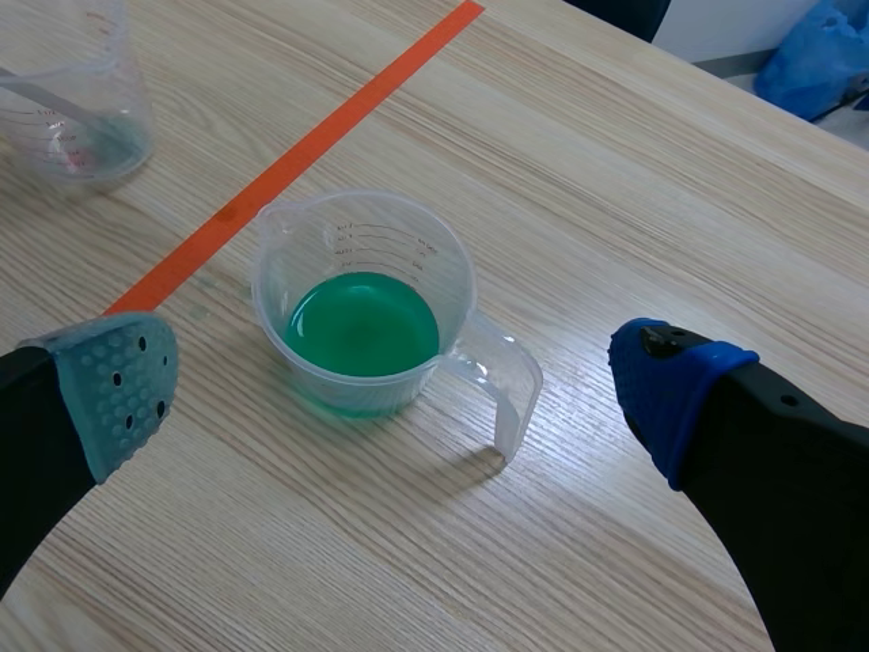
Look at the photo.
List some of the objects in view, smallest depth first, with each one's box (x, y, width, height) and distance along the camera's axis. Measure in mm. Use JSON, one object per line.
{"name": "clear plastic measuring cup", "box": [253, 190, 289, 272], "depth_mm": 252}
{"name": "stirring rod", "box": [0, 67, 130, 81], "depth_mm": 267}
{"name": "clear plastic measuring cup", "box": [0, 0, 152, 181], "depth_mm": 269}
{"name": "orange tape strip", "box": [105, 0, 378, 314], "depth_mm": 313}
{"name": "blue plastic bag", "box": [755, 0, 114, 120], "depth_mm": 1507}

